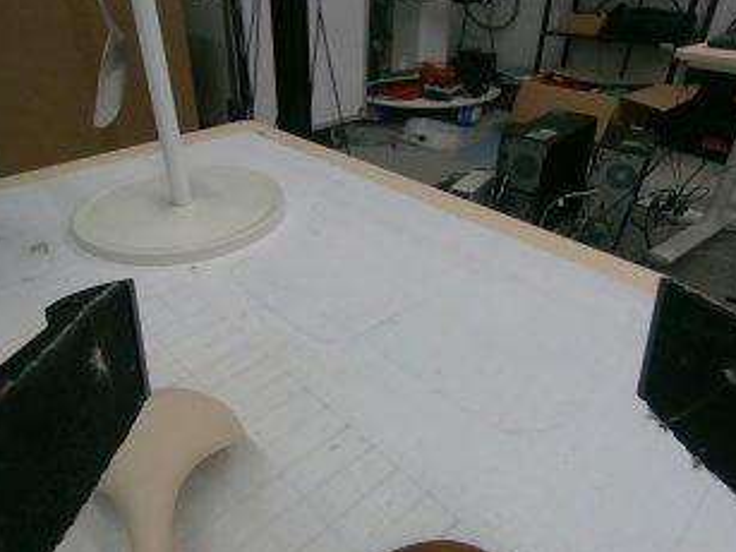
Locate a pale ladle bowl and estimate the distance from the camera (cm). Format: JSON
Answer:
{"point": [169, 462], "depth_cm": 22}
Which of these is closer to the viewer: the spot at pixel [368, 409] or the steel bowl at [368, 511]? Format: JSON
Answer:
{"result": null}
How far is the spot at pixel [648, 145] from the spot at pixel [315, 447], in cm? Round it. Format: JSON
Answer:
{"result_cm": 168}
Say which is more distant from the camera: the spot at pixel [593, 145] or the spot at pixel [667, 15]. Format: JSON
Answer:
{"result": "spot at pixel [667, 15]"}
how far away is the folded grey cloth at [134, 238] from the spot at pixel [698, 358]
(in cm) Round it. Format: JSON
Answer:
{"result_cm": null}
